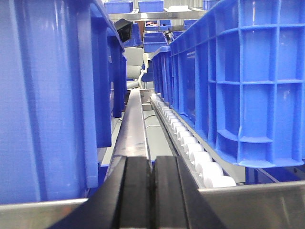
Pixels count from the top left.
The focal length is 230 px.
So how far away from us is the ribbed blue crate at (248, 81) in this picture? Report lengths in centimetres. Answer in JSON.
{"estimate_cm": 21.8}
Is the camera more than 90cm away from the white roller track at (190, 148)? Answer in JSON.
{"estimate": false}
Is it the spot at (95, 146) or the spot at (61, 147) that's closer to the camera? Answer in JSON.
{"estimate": "spot at (61, 147)"}
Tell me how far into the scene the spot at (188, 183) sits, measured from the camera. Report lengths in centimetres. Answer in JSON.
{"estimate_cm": 8.6}
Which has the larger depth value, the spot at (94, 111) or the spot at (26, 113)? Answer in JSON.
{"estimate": "spot at (94, 111)"}
